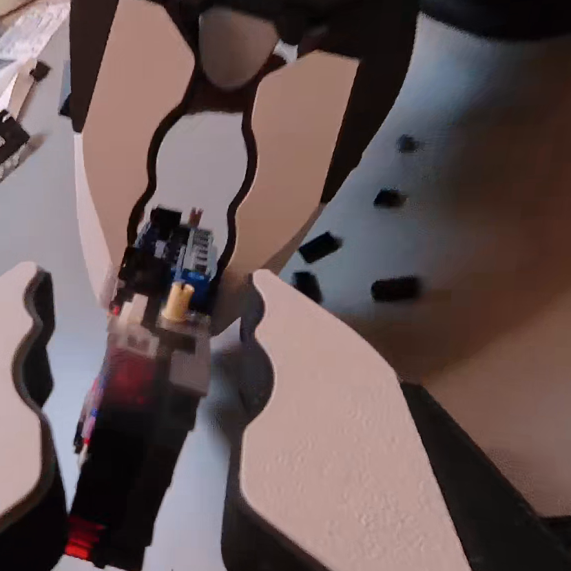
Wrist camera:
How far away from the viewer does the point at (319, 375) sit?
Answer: 96 millimeters
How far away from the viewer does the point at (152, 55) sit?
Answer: 159 millimeters
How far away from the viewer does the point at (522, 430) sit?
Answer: 192 millimeters
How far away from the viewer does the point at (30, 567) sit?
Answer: 64 millimeters
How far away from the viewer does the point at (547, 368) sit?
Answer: 204 millimeters
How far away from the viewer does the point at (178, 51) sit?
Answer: 160 millimeters
